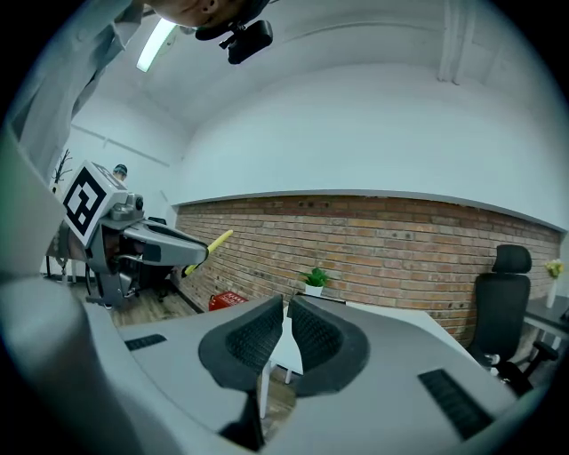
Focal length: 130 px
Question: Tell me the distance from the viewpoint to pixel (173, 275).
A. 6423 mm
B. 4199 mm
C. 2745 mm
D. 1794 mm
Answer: D

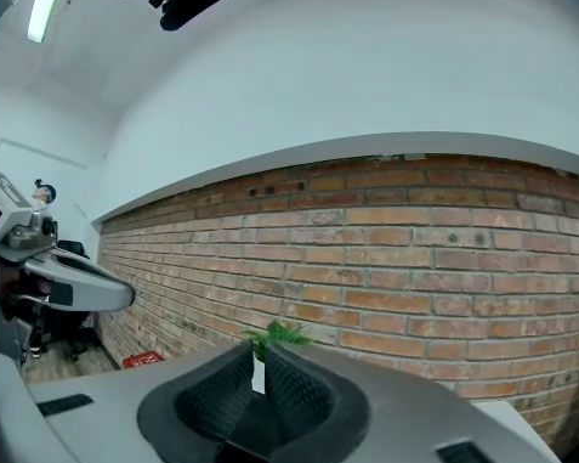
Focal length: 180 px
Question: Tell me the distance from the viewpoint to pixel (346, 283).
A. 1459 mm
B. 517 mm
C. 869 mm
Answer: B

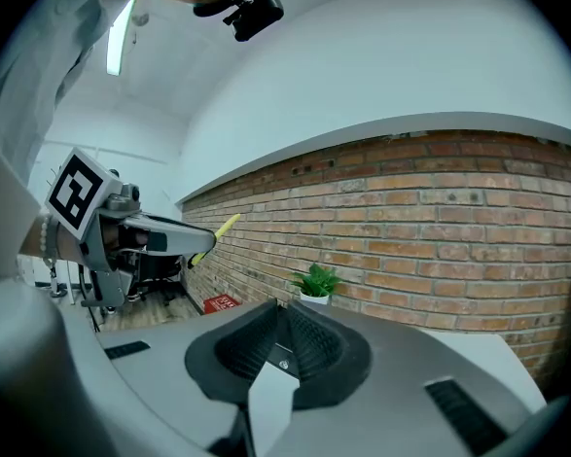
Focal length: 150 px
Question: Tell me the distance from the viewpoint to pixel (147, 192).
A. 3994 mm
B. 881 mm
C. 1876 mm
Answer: C

